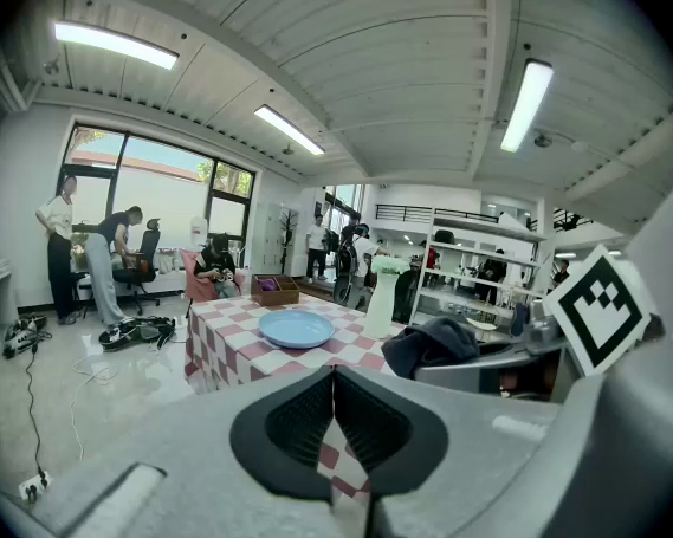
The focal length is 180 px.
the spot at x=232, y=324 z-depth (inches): 20.8
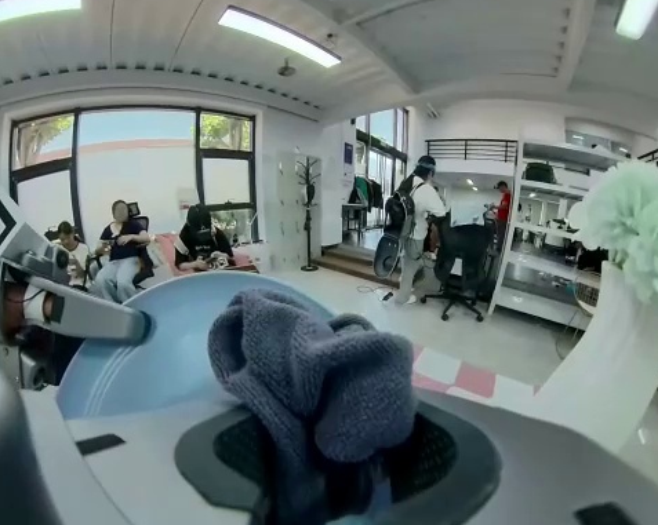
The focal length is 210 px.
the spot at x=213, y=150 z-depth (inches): 107.9
